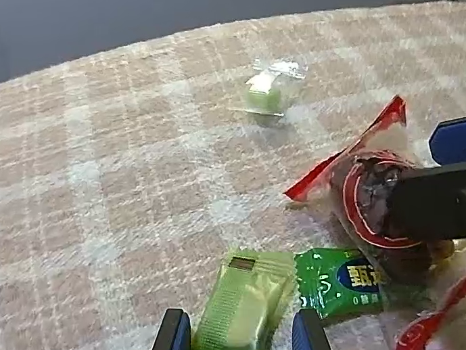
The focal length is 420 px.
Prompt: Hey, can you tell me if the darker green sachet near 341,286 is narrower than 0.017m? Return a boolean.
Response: false

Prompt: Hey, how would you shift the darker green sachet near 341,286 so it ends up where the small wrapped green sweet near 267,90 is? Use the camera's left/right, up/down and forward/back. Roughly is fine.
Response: 0.02m to the left, 0.08m up, 0.05m forward

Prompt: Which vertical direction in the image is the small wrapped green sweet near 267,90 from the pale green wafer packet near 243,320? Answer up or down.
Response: up

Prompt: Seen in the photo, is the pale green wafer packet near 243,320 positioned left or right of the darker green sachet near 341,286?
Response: left

